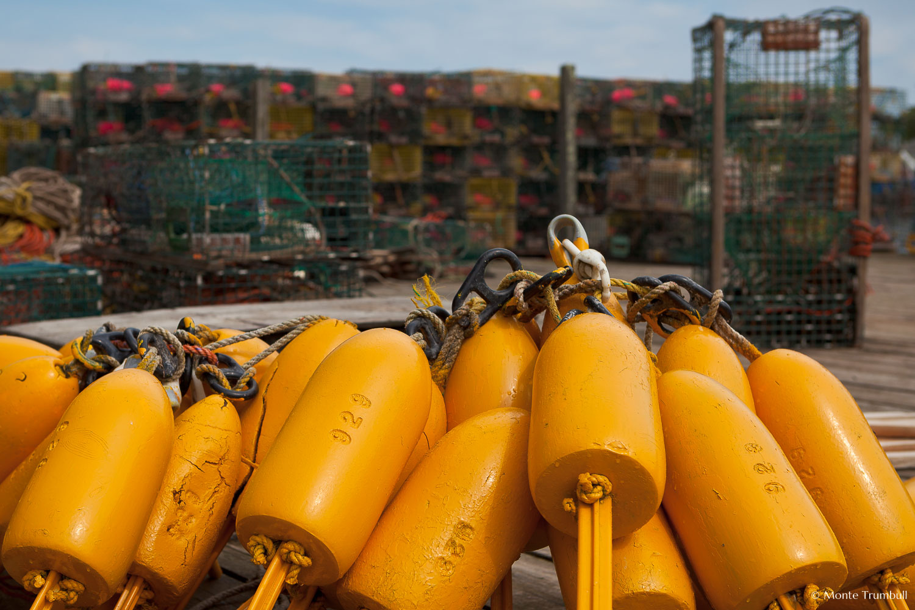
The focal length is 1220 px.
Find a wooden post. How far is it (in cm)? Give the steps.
Location: (863, 174)
Opposite edges: (857, 346), (865, 17)
Size in the image = √((865 − 857)² + (346 − 17)²) = 329 px
True size ≈ 114.6 cm
Depth = focal length × true size / size in the image = 1220 × 114.6 / 329 = 425.0 cm
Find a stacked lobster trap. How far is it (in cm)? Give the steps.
Location: (782, 172)
Opposite edges: (777, 21), (790, 342)
Size in the image = √((790 − 777)² + (342 − 21)²) = 321 px
True size ≈ 113.9 cm
Depth = focal length × true size / size in the image = 1220 × 113.9 / 321 = 432.9 cm
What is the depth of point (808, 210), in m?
4.31
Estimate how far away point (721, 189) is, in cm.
431.2
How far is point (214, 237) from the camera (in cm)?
379.9
